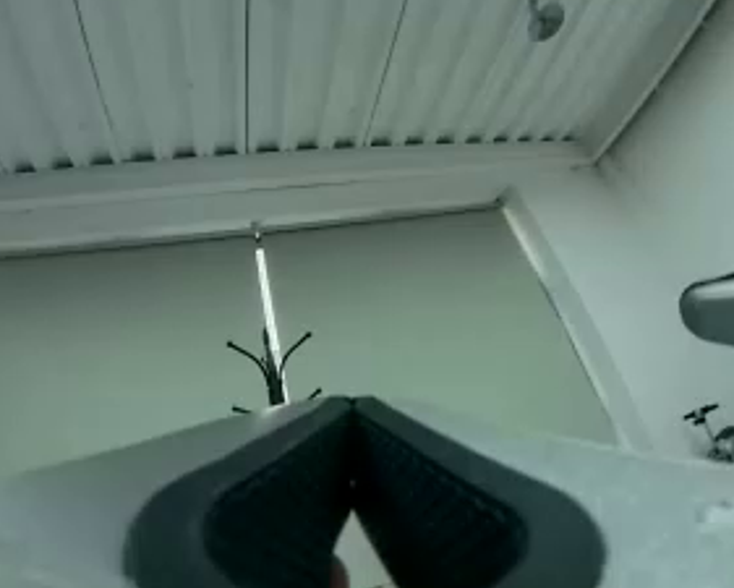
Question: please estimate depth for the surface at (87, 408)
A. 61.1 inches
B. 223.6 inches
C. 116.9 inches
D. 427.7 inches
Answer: A. 61.1 inches

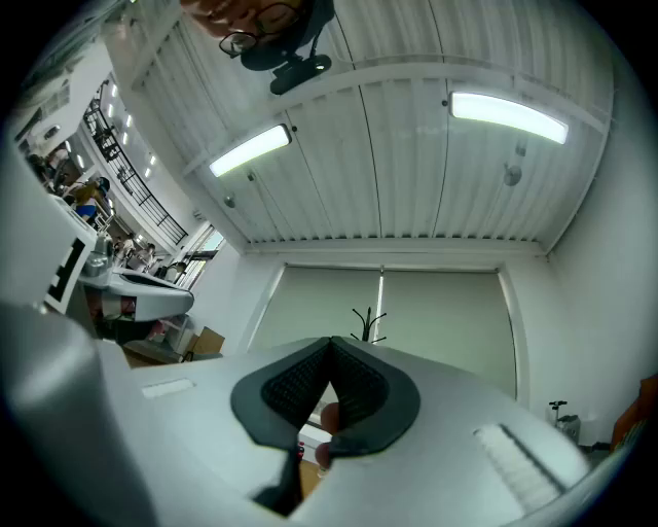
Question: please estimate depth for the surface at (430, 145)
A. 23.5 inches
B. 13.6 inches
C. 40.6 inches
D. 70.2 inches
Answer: C. 40.6 inches

